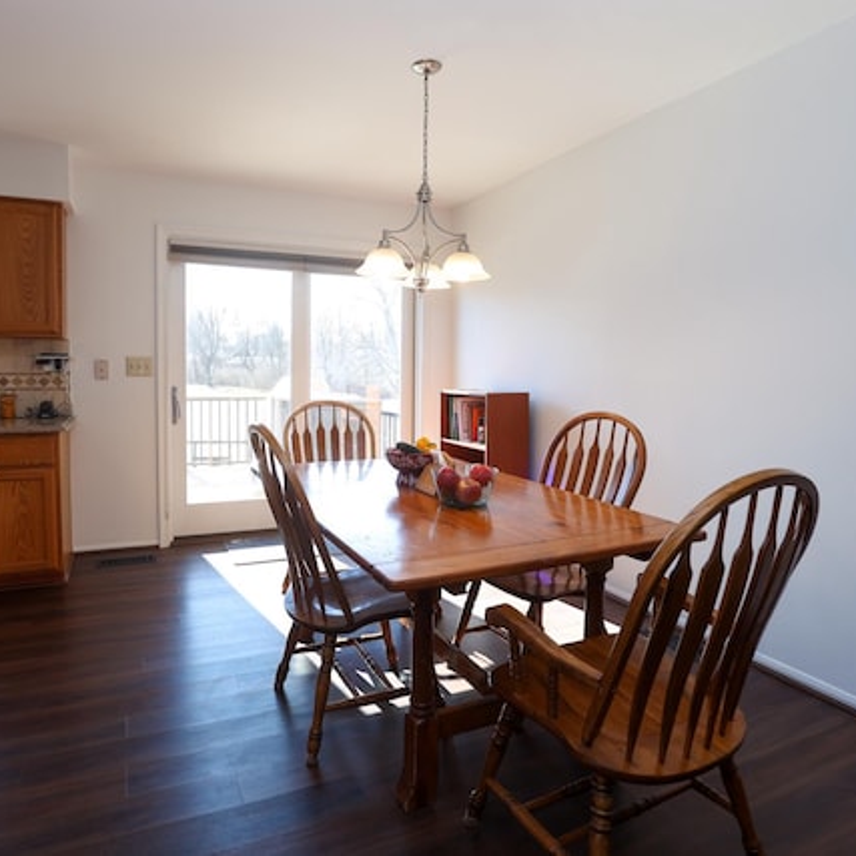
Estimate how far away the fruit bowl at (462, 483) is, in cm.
194.8
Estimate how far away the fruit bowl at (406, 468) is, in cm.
231.6
